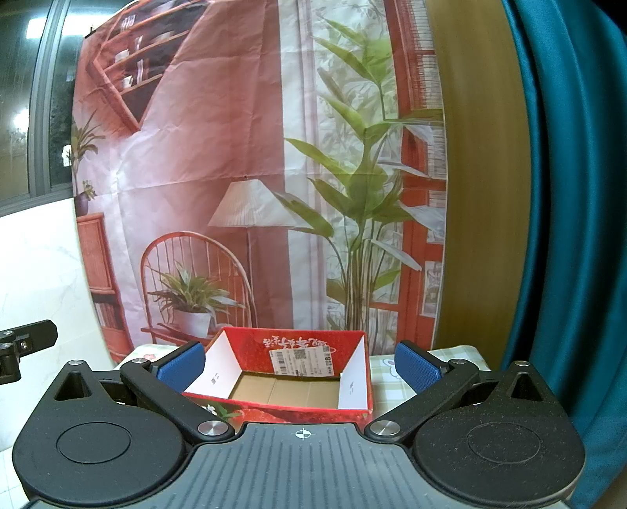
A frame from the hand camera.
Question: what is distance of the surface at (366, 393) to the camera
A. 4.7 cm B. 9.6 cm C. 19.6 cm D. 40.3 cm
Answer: D.

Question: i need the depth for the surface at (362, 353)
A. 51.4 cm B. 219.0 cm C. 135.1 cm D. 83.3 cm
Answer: A.

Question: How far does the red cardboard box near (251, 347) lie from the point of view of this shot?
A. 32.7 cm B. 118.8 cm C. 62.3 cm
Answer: C.

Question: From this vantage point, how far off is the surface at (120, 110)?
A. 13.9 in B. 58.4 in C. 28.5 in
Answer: C.

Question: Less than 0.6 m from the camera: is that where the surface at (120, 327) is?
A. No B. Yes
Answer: A.

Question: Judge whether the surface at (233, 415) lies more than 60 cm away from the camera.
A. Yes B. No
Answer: B.

